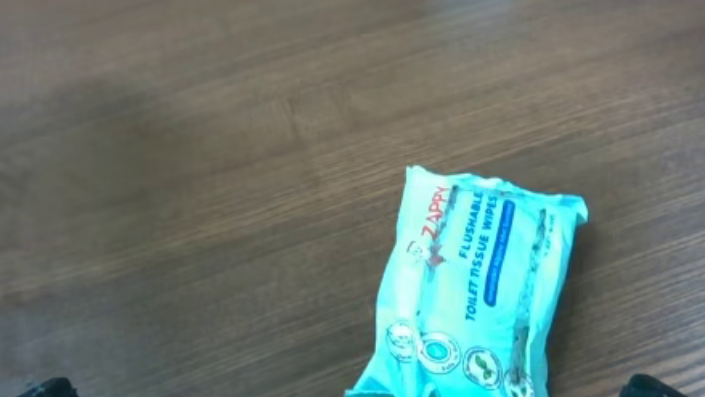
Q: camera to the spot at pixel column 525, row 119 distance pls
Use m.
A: about 0.296 m
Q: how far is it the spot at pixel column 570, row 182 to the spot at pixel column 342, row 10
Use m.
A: about 0.228 m
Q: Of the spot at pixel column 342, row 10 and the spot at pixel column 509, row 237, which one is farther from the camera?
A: the spot at pixel column 342, row 10
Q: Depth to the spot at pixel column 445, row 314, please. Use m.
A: about 0.182 m
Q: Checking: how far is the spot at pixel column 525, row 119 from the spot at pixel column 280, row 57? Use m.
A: about 0.174 m
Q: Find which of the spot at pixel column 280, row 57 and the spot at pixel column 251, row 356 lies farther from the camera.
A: the spot at pixel column 280, row 57
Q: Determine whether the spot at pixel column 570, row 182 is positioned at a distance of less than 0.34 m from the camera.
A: yes
